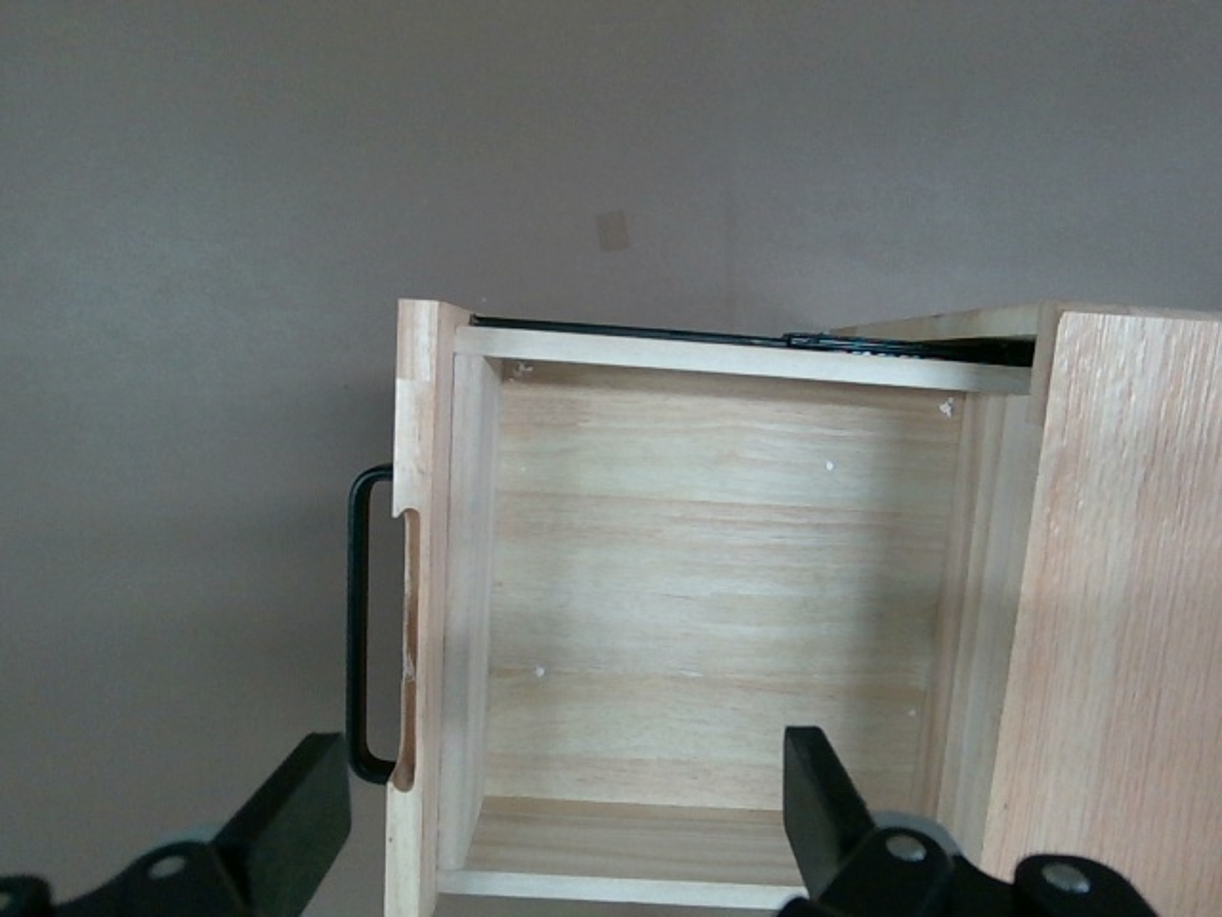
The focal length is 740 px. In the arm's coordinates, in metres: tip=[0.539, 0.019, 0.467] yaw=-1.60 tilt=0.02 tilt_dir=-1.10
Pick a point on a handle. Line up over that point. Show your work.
Handle: pixel (371, 768)
Where the gripper would land: (584, 491)
Gap right in the image ~ -0.111 m
Gap up in the image ~ -0.133 m
Image right, in the arm's axes = (cos(yaw), sin(yaw)) = (cos(-1.60), sin(-1.60)) = (-0.029, -1.000)
Image up, in the arm's axes = (-sin(yaw), cos(yaw)) = (1.000, -0.029)
Move = gap right * image right + gap up * image up = -0.111 * (-0.029, -1.000) + (-0.133) * (1.000, -0.029) = (-0.130, 0.115) m
New position = tip + move = (0.539, 0.019) + (-0.130, 0.115) = (0.409, 0.134) m
Distance to move = sqrt((-0.130)**2 + 0.115**2) = 0.174 m
Lined up before moving (within 0.02 m)? 0.174 >= 0.02, so no
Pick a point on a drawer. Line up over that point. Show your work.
Drawer: pixel (684, 549)
Where the gripper would land: (584, 491)
Gap right in the image ~ 0.056 m
Gap up in the image ~ -0.034 m
Image right, in the arm's axes = (cos(yaw), sin(yaw)) = (cos(-1.60), sin(-1.60)) = (-0.029, -1.000)
Image up, in the arm's axes = (-sin(yaw), cos(yaw)) = (1.000, -0.029)
Move = gap right * image right + gap up * image up = 0.056 * (-0.029, -1.000) + (-0.034) * (1.000, -0.029) = (-0.036, -0.055) m
New position = tip + move = (0.539, 0.019) + (-0.036, -0.055) = (0.503, -0.036) m
Distance to move = sqrt((-0.036)**2 + (-0.055)**2) = 0.066 m
Lined up before moving (within 0.02 m)? 0.066 >= 0.02, so no
